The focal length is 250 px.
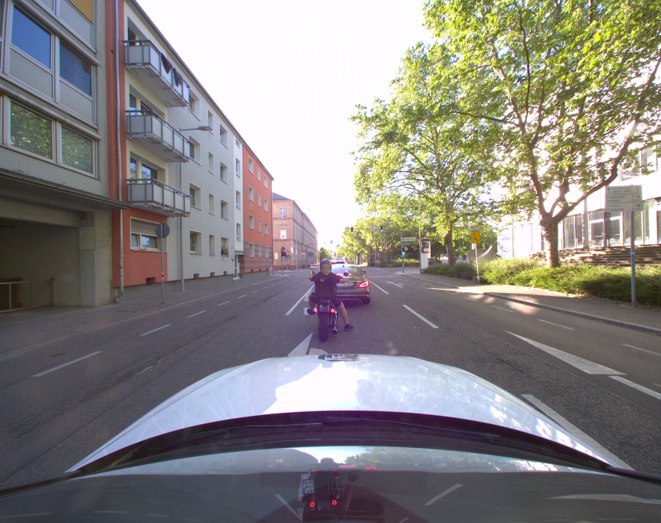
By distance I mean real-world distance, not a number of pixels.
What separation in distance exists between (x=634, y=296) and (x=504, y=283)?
5739 mm

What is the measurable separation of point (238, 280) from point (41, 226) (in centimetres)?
1265

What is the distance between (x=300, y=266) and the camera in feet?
187

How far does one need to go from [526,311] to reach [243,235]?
20790 mm

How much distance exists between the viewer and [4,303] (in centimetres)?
850

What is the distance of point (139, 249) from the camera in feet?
36.0

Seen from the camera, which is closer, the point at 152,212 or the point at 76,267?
the point at 76,267

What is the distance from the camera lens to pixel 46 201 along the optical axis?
7412 mm

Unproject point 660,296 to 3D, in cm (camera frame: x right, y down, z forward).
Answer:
(895, 99, 679)

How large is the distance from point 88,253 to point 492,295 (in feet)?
52.6

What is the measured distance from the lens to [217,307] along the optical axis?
9.10m

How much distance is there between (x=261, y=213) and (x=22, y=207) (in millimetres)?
20731

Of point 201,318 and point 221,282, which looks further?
point 221,282

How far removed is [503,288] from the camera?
1209 cm

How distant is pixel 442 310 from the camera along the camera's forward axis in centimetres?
761

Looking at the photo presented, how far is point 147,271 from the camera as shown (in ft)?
35.9

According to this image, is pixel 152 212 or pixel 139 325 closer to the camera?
pixel 139 325

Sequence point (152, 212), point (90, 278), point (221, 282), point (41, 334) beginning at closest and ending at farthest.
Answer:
point (41, 334)
point (90, 278)
point (152, 212)
point (221, 282)

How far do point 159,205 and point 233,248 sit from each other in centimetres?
972

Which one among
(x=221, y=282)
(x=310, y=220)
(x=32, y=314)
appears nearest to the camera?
(x=32, y=314)

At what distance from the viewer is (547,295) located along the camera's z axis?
964 cm

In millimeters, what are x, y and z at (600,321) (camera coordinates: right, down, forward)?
(6735, 1535, 6276)

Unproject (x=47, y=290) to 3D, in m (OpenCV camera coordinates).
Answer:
(-10.54, 1.11, 9.07)
